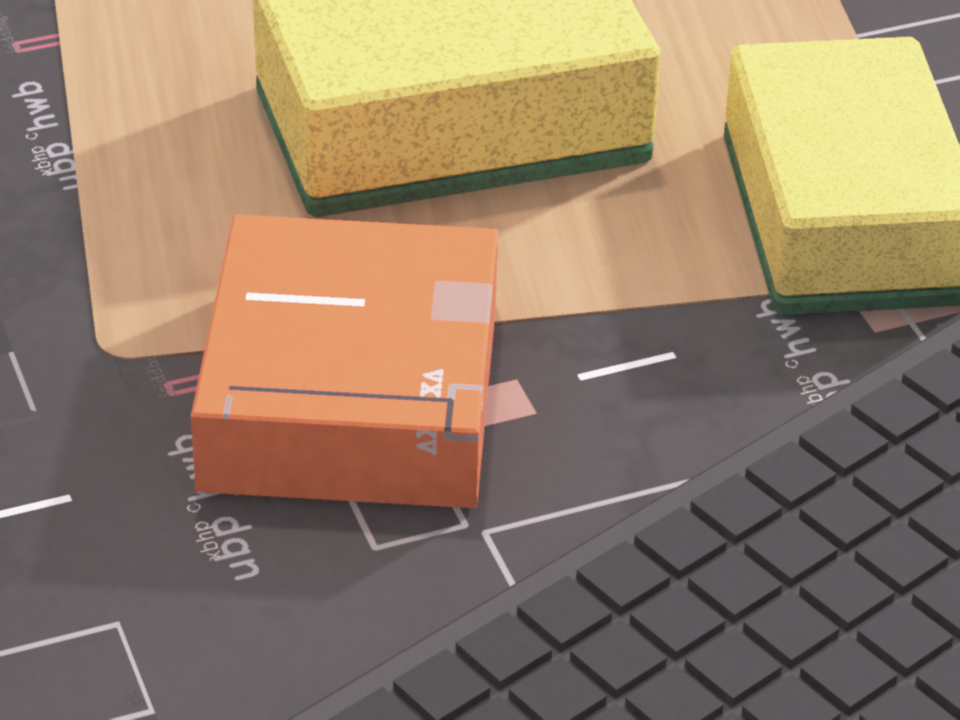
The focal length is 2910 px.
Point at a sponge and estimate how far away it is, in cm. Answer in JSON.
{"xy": [451, 94], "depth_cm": 81.4}
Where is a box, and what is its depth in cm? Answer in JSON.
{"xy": [347, 362], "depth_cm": 74.0}
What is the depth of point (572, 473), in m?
0.751
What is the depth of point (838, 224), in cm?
78.0
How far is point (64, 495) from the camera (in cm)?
74.1
